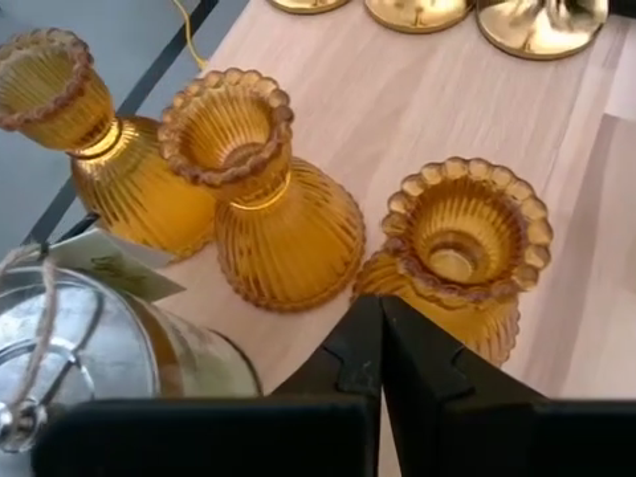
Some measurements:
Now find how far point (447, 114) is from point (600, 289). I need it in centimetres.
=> about 20.2 cm
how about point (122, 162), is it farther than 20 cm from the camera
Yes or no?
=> no
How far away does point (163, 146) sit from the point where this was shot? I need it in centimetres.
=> about 12.6 cm
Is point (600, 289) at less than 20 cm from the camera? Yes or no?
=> no
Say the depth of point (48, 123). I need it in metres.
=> about 0.139 m
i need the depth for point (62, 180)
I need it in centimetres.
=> about 148.6 cm
